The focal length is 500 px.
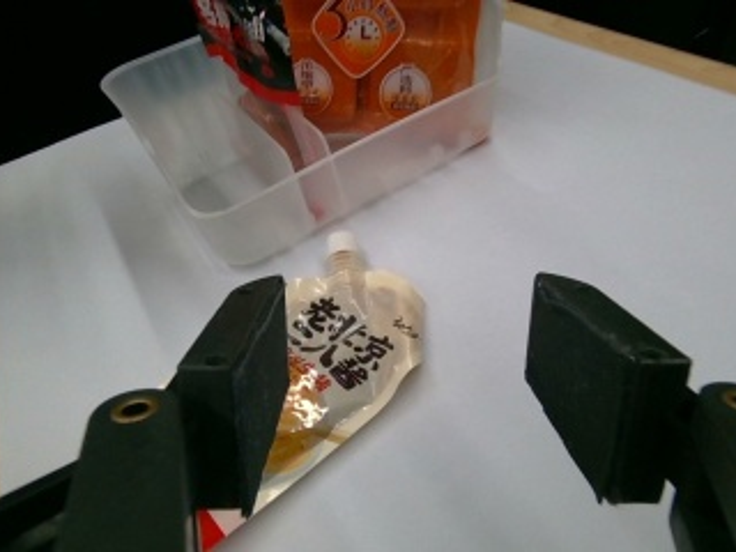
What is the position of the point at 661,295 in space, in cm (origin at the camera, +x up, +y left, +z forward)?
(-1.0, -14.6, 24.7)

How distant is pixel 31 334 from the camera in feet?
0.980

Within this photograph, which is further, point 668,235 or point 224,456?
point 668,235

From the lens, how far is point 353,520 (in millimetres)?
197

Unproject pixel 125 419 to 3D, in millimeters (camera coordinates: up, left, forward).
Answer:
(-18, 31, 63)

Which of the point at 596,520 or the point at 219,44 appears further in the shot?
the point at 219,44

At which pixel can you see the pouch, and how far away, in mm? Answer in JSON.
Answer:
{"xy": [341, 355], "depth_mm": 238}

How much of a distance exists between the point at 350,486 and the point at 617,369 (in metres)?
0.160

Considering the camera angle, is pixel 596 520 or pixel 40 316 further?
pixel 40 316

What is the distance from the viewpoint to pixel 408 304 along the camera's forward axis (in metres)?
0.253

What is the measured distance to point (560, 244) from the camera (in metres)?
0.281

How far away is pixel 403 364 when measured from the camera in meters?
0.228

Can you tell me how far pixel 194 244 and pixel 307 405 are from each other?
0.165 metres

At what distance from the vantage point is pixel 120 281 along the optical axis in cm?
31.8

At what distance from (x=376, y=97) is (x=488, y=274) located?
152 mm

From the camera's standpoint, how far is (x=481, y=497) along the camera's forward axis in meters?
0.195

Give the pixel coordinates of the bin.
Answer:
[272,173]

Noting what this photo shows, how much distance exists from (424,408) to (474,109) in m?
0.202

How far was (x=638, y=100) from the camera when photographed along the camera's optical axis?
36.8 cm
